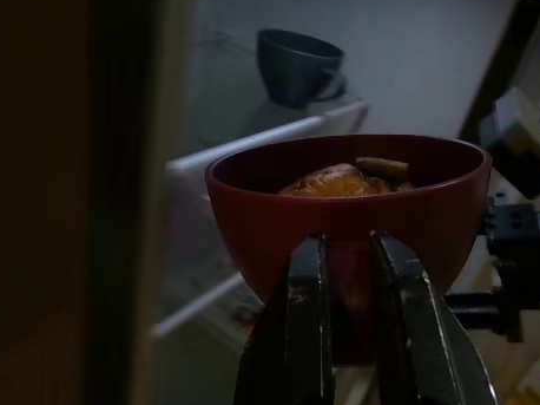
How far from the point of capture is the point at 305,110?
0.49 metres

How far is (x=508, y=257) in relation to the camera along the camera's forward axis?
25.6cm

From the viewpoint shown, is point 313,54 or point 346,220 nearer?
point 346,220

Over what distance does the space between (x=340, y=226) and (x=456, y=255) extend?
4.6 centimetres

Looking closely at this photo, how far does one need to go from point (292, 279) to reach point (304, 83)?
40.6 cm

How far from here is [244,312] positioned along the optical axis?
60.9 centimetres

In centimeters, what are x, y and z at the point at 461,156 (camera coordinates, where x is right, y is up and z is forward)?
(7.3, 1.8, 17.5)

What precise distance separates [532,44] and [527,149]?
324 mm

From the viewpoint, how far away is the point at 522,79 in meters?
0.48

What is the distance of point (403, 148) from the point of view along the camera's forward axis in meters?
0.20

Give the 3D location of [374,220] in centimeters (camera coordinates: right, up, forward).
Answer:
(2.5, -0.4, 11.3)

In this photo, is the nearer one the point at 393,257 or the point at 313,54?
the point at 393,257

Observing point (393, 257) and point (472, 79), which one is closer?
point (393, 257)

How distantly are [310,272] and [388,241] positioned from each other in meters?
0.02

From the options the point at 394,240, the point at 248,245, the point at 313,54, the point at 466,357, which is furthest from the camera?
the point at 313,54

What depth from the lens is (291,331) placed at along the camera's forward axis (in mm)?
73

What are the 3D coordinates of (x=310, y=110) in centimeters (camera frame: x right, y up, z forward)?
(4.3, 9.6, 49.3)

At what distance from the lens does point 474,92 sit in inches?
19.56

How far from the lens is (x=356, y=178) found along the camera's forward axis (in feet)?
0.58

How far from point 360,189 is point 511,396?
0.44 m

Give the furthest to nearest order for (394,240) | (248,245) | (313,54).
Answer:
(313,54), (248,245), (394,240)

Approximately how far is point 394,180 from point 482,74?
0.38 metres

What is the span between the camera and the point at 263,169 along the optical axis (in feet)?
0.65
